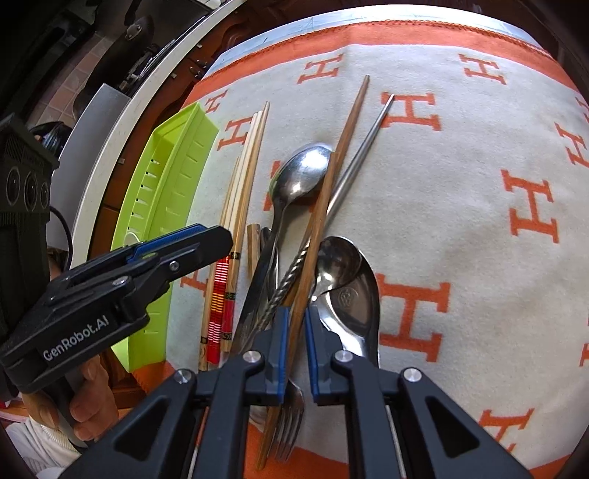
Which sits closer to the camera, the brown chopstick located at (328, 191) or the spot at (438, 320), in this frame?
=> the spot at (438, 320)
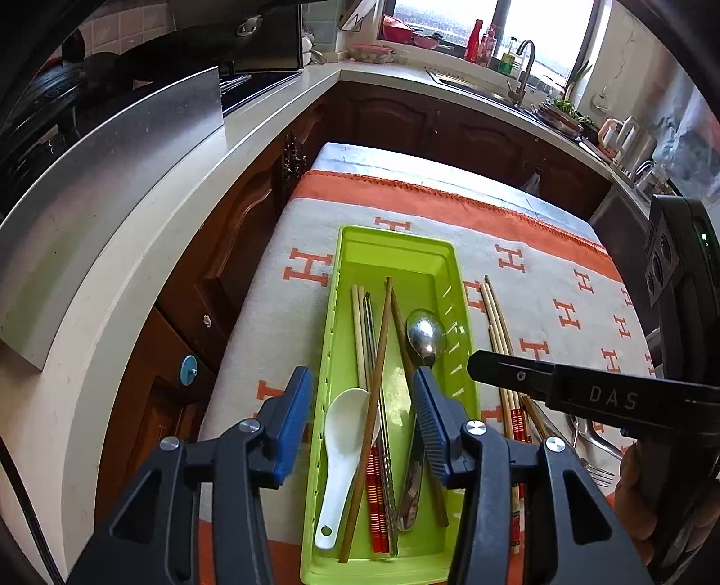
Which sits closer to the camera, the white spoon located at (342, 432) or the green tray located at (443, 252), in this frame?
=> the white spoon
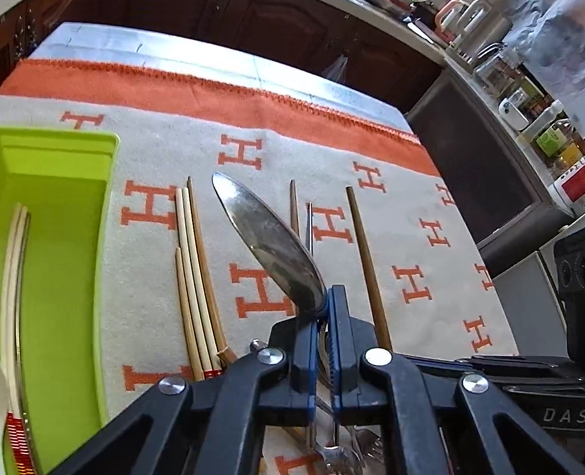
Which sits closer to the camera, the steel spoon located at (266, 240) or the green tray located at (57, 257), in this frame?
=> the steel spoon
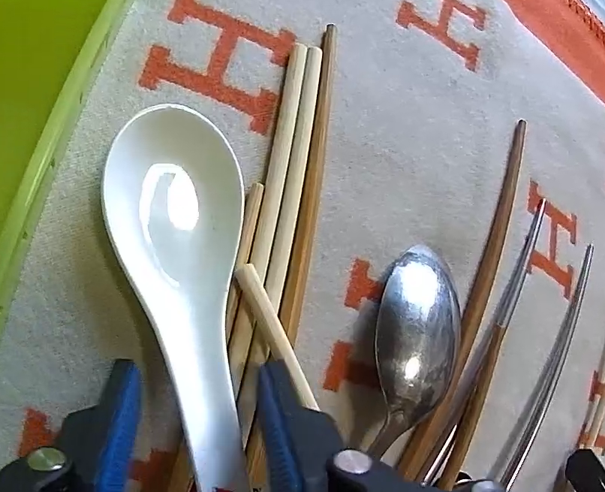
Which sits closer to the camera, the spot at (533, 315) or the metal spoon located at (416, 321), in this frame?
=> the metal spoon located at (416, 321)
